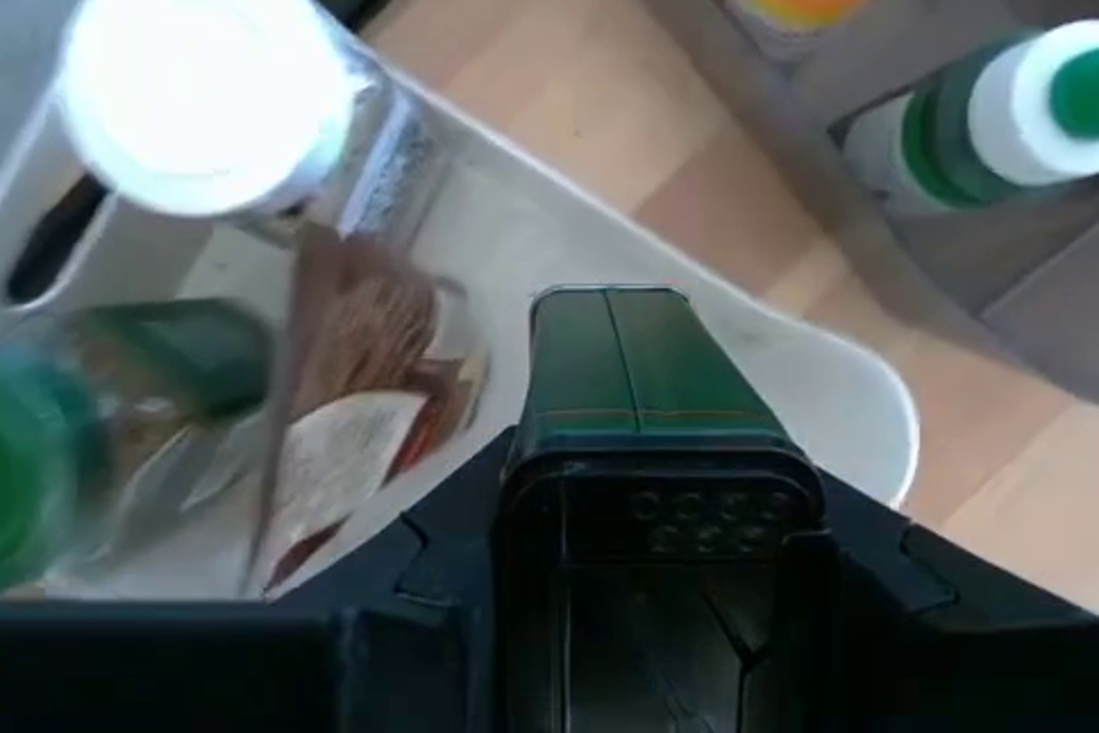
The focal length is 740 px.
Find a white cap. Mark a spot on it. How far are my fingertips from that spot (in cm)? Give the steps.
Where the fingertips would meet: at (628, 460), depth: about 11.0 cm
White cap: at (203, 100), depth: about 11.6 cm
Ahead = object depth - fingertip depth = 11.6 - 11.0 = 0.6 cm
Right of the fingertips: about -6.7 cm
Down from the fingertips: about -5.6 cm
Total distance = sqrt(ahead^2 + right^2 + down^2) = sqrt(0.6^2 + (-6.7)^2 + (-5.6)^2) = 8.8 cm
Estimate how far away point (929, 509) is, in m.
0.235
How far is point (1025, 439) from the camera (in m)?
0.233
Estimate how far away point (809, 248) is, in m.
0.230
